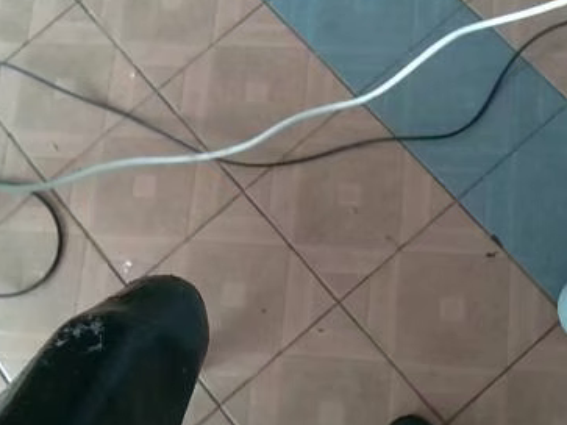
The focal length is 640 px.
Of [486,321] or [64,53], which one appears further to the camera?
[64,53]

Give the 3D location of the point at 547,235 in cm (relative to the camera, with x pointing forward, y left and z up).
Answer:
(74.1, -31.9, -2.7)

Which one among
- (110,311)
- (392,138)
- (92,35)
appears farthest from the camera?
(92,35)

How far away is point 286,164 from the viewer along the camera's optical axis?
83.6 cm

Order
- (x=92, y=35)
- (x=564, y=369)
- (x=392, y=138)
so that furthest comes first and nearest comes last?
1. (x=92, y=35)
2. (x=392, y=138)
3. (x=564, y=369)

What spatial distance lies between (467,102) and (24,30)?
24.41 inches

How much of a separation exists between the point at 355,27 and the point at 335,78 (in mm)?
77

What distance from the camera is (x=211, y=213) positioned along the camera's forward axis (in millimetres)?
841

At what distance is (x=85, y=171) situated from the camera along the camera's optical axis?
0.89 meters

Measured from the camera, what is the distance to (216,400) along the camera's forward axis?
776 millimetres

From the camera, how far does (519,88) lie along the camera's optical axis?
797 mm

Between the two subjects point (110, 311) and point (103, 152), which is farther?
point (103, 152)

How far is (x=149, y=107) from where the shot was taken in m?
0.89

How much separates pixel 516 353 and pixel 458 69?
1.210 ft

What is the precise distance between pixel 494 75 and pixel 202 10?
1.324ft

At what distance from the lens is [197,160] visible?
33.95 inches

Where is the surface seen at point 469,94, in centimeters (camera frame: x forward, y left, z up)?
(80.8, -23.7, 15.0)

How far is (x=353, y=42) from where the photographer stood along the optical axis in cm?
85.9

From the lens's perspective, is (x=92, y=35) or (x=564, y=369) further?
(x=92, y=35)

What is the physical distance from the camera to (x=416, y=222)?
781 mm

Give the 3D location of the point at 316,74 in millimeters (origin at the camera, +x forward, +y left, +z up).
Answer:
(859, -44, 179)

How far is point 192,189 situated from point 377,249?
25.3 cm
